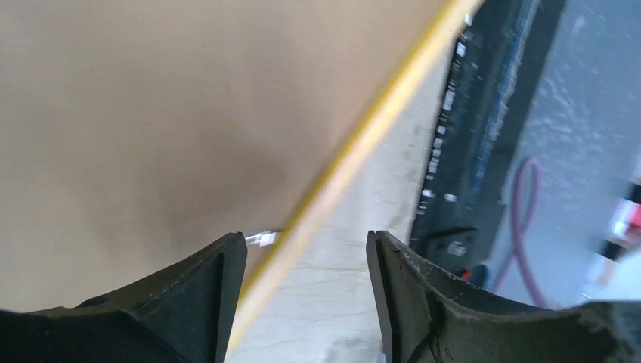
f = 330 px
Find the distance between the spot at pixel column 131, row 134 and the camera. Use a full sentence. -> The distance from the camera to the spot at pixel column 131, row 134 is 14.1 cm.
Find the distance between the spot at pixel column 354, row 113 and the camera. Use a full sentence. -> The distance from the camera to the spot at pixel column 354, row 113 is 20.2 cm.
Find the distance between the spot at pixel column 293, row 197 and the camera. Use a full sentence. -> The distance from the camera to the spot at pixel column 293, row 197 is 19.9 cm.
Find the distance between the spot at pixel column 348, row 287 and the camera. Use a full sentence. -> The distance from the camera to the spot at pixel column 348, row 287 is 25.9 cm.
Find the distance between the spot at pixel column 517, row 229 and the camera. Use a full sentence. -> The distance from the camera to the spot at pixel column 517, row 229 is 37.0 cm.
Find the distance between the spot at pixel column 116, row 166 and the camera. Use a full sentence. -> The distance from the camera to the spot at pixel column 116, row 166 is 14.3 cm.
